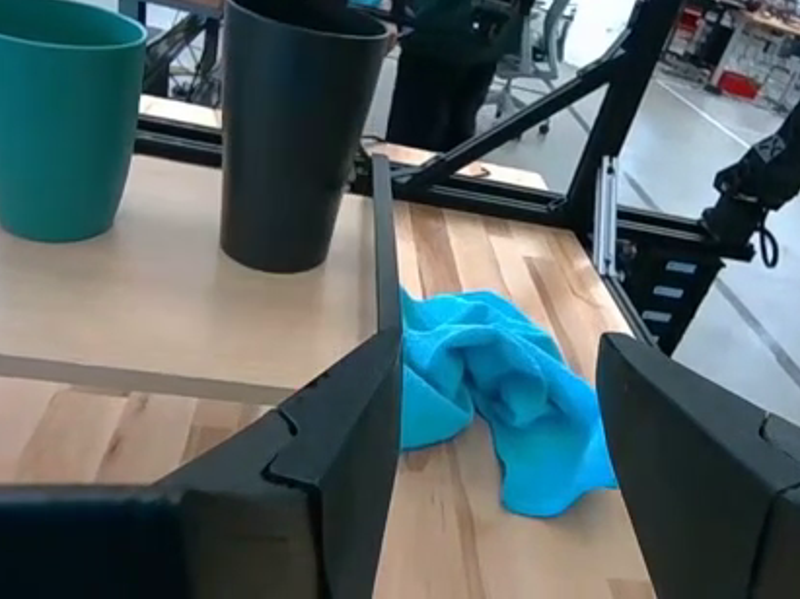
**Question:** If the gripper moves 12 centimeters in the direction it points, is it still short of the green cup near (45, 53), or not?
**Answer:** Yes.

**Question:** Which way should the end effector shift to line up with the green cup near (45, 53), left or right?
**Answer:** Left, that's it.

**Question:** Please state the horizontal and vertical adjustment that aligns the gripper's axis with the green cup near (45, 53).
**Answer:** Move the gripper 17.5 centimeters to the left and 4.6 centimeters up.

